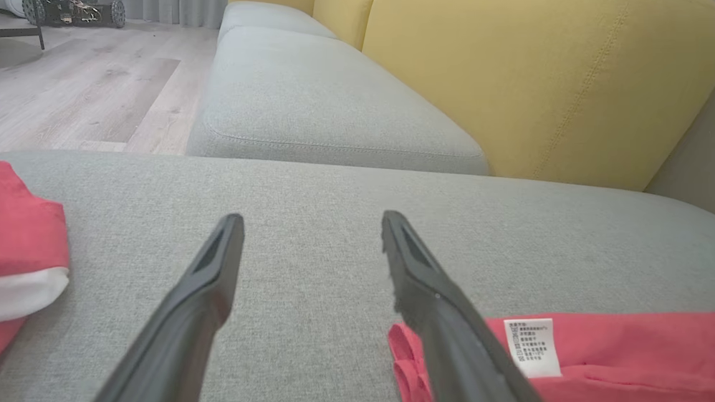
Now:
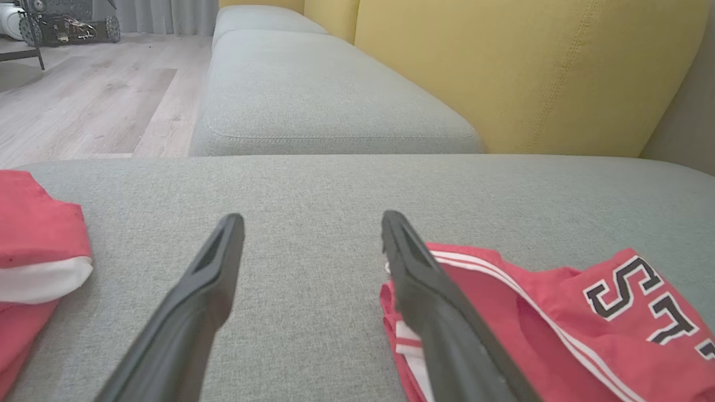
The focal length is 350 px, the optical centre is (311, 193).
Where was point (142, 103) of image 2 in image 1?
[142, 92]
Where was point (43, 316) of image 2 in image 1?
[6, 336]
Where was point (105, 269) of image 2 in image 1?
[83, 280]
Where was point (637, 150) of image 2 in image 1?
[643, 184]
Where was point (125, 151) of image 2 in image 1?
[120, 140]
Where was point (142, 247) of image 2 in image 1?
[127, 258]
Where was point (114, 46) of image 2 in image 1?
[118, 32]
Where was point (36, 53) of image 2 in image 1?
[37, 32]
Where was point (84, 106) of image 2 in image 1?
[81, 90]
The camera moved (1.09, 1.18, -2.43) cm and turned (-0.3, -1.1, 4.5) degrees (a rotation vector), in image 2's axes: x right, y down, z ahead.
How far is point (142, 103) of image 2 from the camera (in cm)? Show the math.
Match in image 1: (142, 92)
Lens distortion: small
With the camera's turn undone = (142, 92) rotated by (0.3, 1.1, -4.5) degrees = (143, 104)
Shift in x = 143 - 142 = 1 px, too small to triangulate
Depth by eye ≈ 163.3 cm
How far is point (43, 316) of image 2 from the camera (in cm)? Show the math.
Match in image 1: (6, 336)
Lens distortion: too large to triangulate
Depth by eye ≈ 20.0 cm
